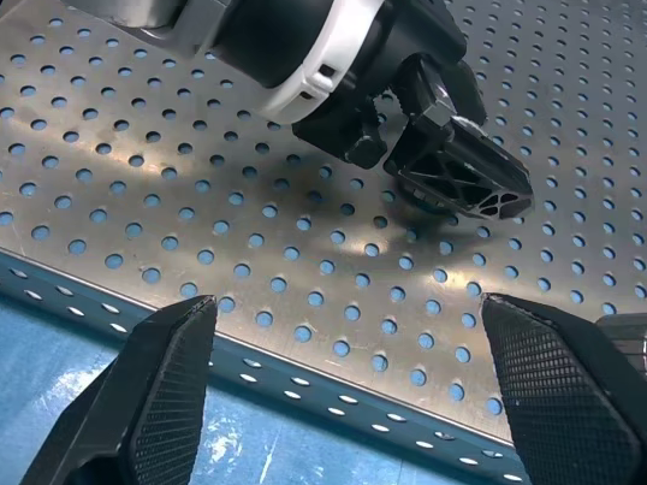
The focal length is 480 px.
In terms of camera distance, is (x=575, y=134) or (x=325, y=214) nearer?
(x=325, y=214)

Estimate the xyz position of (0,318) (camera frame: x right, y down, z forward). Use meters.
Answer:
(-0.144, 0.034, 0.200)

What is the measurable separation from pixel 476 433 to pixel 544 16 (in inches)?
12.37

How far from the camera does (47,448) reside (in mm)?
60

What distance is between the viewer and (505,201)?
0.217m

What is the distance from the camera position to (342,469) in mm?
197

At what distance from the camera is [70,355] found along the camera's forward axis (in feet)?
0.656

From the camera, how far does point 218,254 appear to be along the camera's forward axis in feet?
0.656

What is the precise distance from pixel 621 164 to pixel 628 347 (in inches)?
5.71

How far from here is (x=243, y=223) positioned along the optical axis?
210 millimetres

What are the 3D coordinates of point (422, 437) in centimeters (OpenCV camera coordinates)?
(4.1, 8.1, 19.7)

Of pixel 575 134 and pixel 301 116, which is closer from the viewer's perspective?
pixel 301 116

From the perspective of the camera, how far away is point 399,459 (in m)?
0.204

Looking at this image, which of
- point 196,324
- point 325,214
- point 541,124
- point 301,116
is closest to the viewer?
point 196,324

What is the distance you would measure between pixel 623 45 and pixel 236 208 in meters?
0.327

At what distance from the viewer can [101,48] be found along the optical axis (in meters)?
0.243

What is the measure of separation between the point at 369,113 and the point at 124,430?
0.156 m

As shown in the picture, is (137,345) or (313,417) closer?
(137,345)

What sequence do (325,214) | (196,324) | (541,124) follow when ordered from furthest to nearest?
(541,124) > (325,214) > (196,324)

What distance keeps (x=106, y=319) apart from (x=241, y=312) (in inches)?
2.41

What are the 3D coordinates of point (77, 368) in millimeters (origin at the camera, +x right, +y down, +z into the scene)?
(-107, 55, 198)

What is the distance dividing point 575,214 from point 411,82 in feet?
0.468

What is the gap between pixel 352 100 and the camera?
17.8cm
